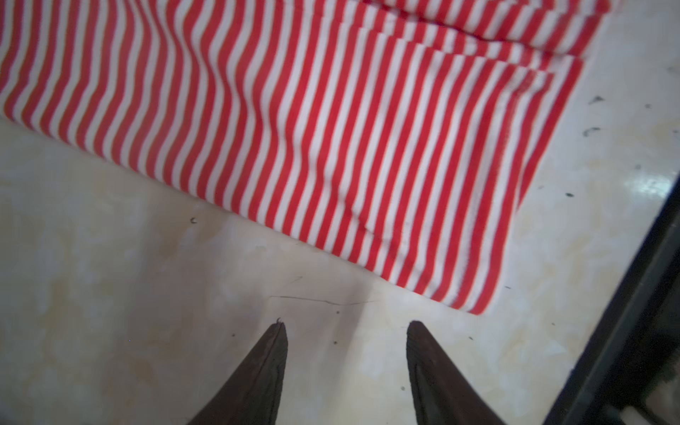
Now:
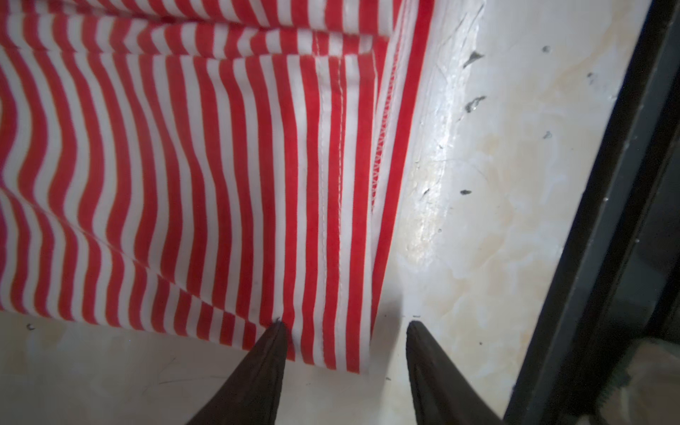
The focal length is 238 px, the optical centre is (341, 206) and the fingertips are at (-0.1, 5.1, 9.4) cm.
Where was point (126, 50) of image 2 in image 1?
[381, 30]
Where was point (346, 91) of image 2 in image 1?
[522, 95]
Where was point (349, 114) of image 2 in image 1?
[518, 113]
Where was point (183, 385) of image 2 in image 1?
[298, 303]
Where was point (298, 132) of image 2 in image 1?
[473, 117]
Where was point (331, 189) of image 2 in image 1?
[494, 163]
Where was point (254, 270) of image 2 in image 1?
[407, 213]
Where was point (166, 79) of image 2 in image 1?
[400, 56]
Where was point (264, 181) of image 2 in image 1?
[437, 145]
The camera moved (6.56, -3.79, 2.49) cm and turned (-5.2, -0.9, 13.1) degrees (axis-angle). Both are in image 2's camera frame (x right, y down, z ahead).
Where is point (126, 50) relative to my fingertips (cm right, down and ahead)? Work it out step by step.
Match in image 1: (381, 30)
Lens distortion: small
With the camera's turn undone = (381, 30) rotated by (5.2, 0.9, -13.1) degrees = (341, -12)
Shift in x = 341 - 126 = 215 px
Pixels from centre = 341 - 341 = 0 px
Depth = (focal length * move right - pixels from centre * move ahead) / shift = (238 * 6.56 - 0 * 2.49) / 215 = (1561.28 - 0) / 215 = 1561.28 / 215 = 7.3 cm
Right of the camera: about -6.6 cm
Down from the camera: about -4.4 cm
Offset = (right, down, depth) - fingertips = (-6.6, -4.4, 7.3) - (-0.1, 5.1, 9.4) = (-6.5, -9.5, -2.1) cm
Between the fingers? no
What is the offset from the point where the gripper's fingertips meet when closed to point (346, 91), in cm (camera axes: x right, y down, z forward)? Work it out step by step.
Match in image 1: (522, 95)
Lens distortion: small
With the camera's turn undone = (522, 95) rotated by (5.2, 0.9, -13.1) degrees = (504, 24)
Shift in x = 504 - 346 = 158 px
Pixels from centre = 504 - 341 = 163 px
Depth = (focal length * move right - pixels from centre * move ahead) / shift = (238 * 6.56 - 163 * 2.49) / 158 = (1561.28 - 405.87) / 158 = 1155.41 / 158 = 7.3 cm
Right of the camera: about 0.1 cm
Down from the camera: about -3.3 cm
Offset = (right, down, depth) - fingertips = (0.1, -3.3, 7.3) - (-0.1, 5.1, 9.4) = (0.2, -8.4, -2.1) cm
Between the fingers? no
